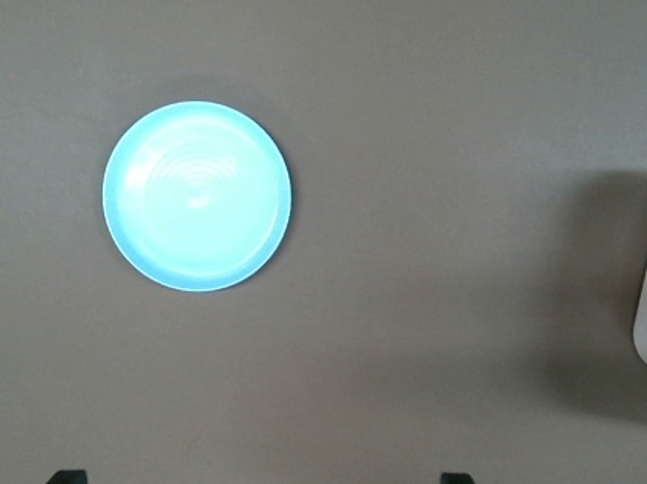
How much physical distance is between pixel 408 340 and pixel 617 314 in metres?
0.218

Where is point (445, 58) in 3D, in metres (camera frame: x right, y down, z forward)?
(0.120, -0.180, 0.604)

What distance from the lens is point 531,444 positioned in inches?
24.61

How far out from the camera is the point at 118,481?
60.9 cm

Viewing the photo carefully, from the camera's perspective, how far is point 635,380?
0.626 m

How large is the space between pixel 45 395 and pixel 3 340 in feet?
0.235

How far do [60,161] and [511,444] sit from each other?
55.2 centimetres

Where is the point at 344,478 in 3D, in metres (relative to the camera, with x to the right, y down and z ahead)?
(0.022, 0.253, 0.619)

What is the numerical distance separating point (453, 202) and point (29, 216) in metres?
0.430

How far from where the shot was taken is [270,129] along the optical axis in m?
0.600

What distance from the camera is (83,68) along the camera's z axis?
590 mm

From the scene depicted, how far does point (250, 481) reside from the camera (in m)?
0.615

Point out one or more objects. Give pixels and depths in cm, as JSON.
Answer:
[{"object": "blue plate", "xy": [198, 193], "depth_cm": 59.3}]

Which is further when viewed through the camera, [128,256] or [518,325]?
[518,325]

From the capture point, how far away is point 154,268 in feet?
1.935

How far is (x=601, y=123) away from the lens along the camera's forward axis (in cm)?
61.2

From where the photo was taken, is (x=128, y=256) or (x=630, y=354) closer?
(x=128, y=256)
